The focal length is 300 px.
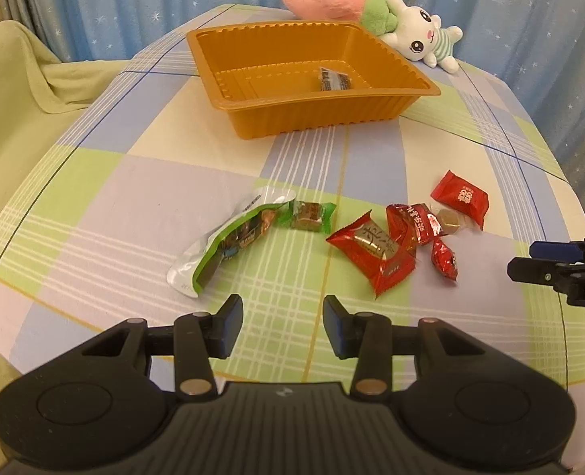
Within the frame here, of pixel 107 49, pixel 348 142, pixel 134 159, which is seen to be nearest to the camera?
pixel 134 159

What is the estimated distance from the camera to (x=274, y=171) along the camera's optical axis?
284mm

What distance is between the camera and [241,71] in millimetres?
380

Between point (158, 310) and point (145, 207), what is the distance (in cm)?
9.8

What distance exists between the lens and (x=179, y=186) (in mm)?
261

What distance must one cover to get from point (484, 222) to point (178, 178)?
328mm

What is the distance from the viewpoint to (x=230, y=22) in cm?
50.7

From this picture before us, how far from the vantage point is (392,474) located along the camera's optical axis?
0.036 m

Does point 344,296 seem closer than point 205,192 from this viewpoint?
Yes

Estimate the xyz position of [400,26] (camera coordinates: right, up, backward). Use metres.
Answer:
(0.215, 0.410, -0.452)

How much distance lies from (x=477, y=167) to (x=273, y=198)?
0.292m

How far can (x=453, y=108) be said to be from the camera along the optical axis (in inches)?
16.41

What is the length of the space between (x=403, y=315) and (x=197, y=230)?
0.181 meters

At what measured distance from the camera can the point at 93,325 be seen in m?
0.182

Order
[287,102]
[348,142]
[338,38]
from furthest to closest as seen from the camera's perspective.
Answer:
1. [338,38]
2. [348,142]
3. [287,102]

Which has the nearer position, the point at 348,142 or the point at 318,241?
the point at 318,241

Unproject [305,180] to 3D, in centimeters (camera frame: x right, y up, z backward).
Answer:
(1.3, 5.5, -28.3)

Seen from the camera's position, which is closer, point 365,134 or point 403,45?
point 365,134

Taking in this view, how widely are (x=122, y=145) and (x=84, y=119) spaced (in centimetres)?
10.2

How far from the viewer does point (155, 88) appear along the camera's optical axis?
34.6 centimetres

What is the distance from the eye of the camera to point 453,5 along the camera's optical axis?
543 millimetres

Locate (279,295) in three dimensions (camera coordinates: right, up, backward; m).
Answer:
(-0.010, -0.043, -0.219)
